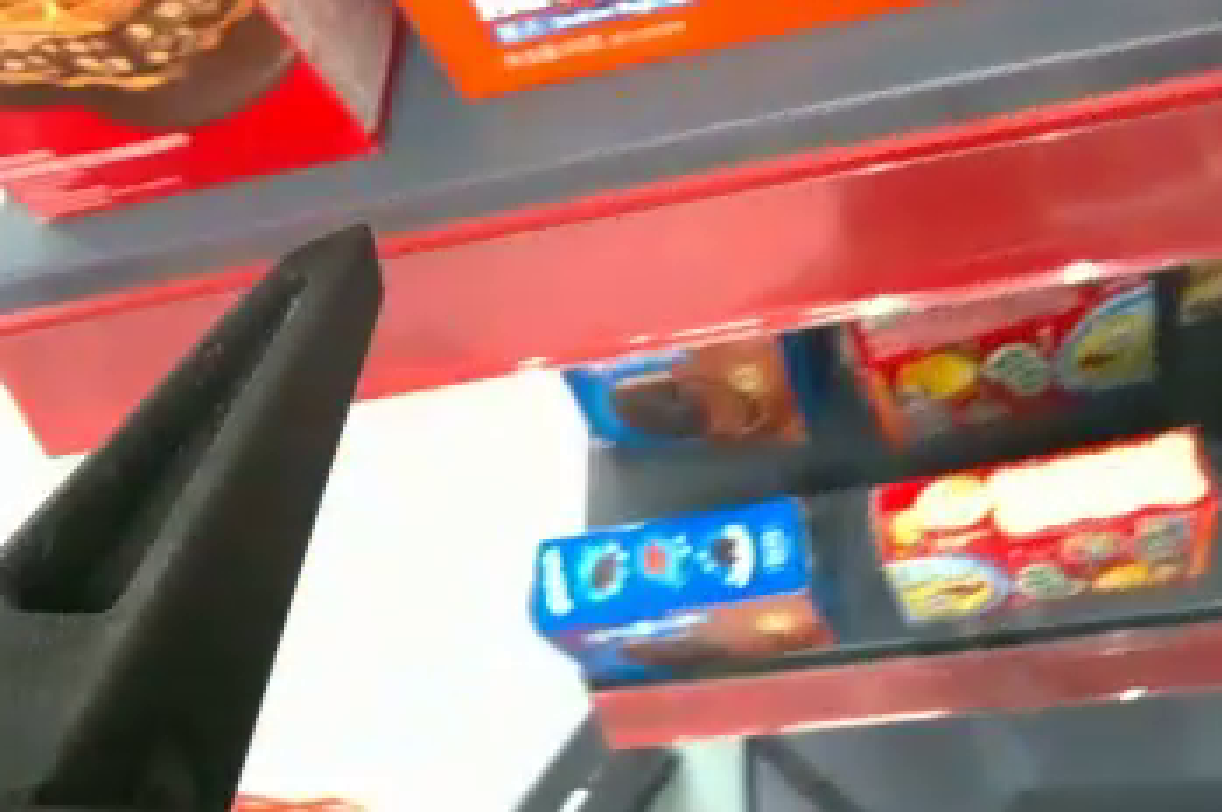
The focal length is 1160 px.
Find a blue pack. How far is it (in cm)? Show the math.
Pixel: (670, 593)
Opposite edges: (535, 619), (814, 569)
Apparent span = √((814 − 535)² + (619 − 569)²) = 283 px
Actual span ≈ 13.4 cm
Depth = focal length × actual span ÷ apparent span = 1160 × 13.4 ÷ 283 = 54.9 cm
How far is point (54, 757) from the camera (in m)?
0.07
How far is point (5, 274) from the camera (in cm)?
26.3
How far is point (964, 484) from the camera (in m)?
0.52
